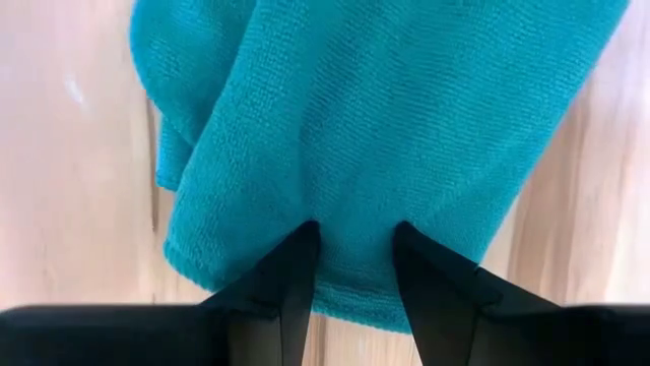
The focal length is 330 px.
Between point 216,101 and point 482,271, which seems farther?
point 216,101

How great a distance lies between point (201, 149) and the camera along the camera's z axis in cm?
9.2

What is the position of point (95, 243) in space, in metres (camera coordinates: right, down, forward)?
(-0.070, 0.017, 0.098)

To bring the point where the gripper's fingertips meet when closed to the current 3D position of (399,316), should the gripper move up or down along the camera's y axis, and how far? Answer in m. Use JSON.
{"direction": "down", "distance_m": 0.024}

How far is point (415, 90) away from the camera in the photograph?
96mm

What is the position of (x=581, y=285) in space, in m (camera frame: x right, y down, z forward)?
(0.096, 0.037, 0.123)

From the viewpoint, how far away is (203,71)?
0.09m

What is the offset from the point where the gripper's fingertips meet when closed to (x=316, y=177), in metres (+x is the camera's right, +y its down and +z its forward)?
(-0.014, -0.022, -0.009)

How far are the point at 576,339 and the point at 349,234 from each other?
0.07 m

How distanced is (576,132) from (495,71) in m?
0.04

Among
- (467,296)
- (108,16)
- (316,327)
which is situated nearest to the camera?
(467,296)

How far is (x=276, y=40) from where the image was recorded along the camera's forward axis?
8.7cm

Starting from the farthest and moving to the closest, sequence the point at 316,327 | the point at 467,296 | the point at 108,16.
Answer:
the point at 316,327 > the point at 108,16 > the point at 467,296

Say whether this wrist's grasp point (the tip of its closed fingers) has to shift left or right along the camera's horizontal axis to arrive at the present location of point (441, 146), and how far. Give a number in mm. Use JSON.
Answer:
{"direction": "right", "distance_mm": 24}

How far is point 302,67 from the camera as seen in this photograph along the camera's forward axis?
0.09 meters

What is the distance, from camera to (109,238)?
3.88 inches

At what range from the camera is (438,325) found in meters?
0.07

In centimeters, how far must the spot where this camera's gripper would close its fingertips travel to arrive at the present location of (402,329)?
3.3

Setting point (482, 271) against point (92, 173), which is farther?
point (92, 173)

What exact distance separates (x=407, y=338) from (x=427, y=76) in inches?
3.52

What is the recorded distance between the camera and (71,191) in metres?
0.10

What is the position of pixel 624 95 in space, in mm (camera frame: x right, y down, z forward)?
(100, -31, 110)

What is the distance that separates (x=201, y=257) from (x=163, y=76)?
5.2 centimetres

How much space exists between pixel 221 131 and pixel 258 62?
21 millimetres

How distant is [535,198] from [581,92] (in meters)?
0.04

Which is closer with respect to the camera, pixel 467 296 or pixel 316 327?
pixel 467 296

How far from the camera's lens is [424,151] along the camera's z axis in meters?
0.10
